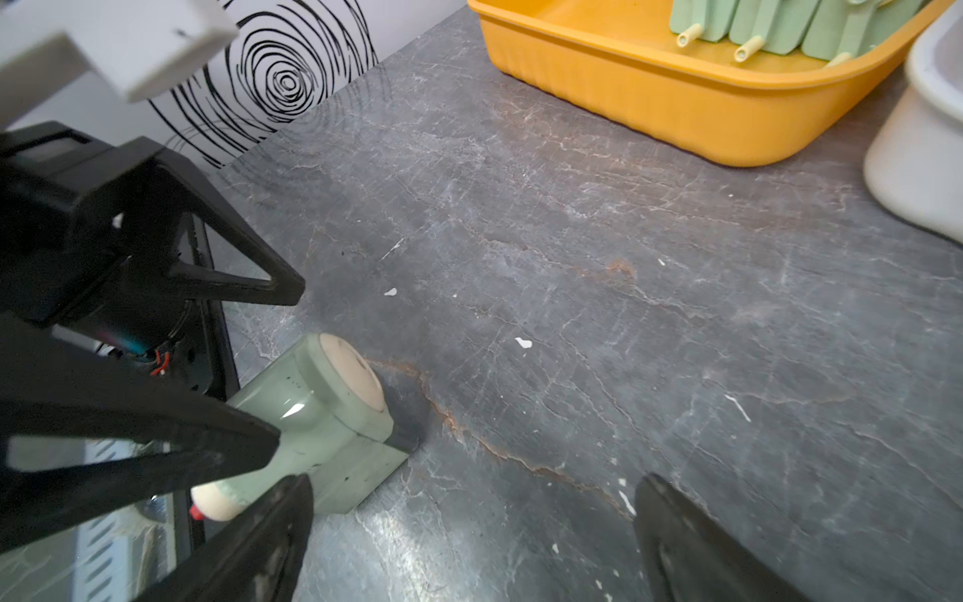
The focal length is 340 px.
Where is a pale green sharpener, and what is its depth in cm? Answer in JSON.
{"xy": [316, 394], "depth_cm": 14.1}
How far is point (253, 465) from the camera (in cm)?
11.0
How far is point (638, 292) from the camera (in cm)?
21.9
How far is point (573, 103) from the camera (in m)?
0.321
